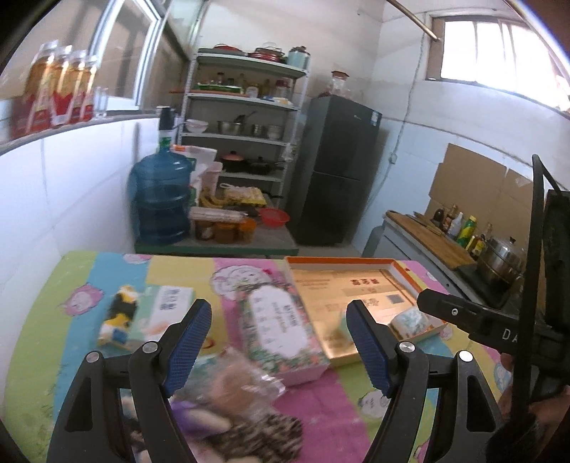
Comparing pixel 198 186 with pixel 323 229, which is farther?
pixel 323 229

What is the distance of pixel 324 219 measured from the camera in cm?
214.2

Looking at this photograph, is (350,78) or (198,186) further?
(350,78)

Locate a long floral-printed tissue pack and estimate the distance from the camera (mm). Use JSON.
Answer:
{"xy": [276, 326], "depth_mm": 247}

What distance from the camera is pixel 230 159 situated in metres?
1.851

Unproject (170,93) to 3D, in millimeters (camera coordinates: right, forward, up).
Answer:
(-1009, 1482, 1378)

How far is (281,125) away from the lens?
2046 millimetres

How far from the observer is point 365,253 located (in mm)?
1756

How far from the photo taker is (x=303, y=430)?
0.183 m

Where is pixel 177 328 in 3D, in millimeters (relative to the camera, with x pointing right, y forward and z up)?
(-45, 83, -36)

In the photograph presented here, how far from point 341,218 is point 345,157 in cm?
63.5

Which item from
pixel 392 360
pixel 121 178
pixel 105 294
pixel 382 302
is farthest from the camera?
pixel 121 178

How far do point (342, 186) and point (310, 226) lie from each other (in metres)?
0.504

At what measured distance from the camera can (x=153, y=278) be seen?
33.9 centimetres

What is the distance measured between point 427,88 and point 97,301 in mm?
2387

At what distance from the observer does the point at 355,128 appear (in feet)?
5.540

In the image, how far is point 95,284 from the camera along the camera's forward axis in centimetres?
28.3

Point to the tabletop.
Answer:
(43,321)

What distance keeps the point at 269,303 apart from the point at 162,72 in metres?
2.080

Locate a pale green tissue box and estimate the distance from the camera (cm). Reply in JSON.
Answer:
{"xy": [167, 310], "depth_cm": 21.8}
